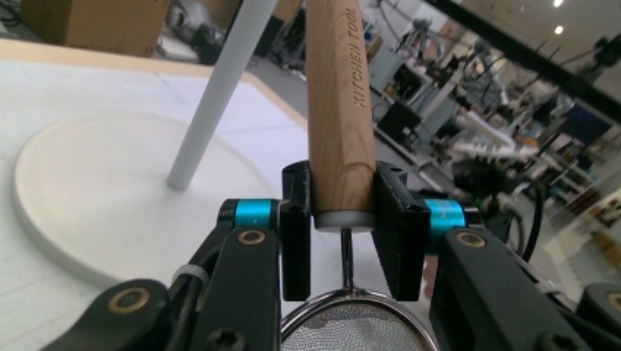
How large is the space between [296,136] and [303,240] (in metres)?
0.455

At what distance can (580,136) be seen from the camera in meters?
4.850

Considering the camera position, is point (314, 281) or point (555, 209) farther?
point (555, 209)

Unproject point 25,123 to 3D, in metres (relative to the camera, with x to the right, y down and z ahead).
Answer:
(-0.228, -0.042, 0.252)

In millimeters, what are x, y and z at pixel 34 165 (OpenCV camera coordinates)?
(-186, -6, 213)

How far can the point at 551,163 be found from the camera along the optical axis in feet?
15.226

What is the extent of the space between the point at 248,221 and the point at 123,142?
25.2 centimetres

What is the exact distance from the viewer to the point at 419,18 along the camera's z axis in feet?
14.910

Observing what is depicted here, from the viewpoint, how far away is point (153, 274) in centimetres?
20.2

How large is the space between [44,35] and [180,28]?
87.5cm

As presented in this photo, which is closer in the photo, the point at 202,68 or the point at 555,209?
the point at 202,68

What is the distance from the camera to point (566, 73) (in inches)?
30.73

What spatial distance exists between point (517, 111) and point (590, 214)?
9.428 ft

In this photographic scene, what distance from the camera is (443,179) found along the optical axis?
122.71 inches

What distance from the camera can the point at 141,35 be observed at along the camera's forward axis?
1710 mm

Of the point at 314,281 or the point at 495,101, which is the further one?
the point at 495,101

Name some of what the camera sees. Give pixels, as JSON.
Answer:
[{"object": "bowl", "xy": [344, 325]}]

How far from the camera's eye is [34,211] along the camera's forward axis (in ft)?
0.626
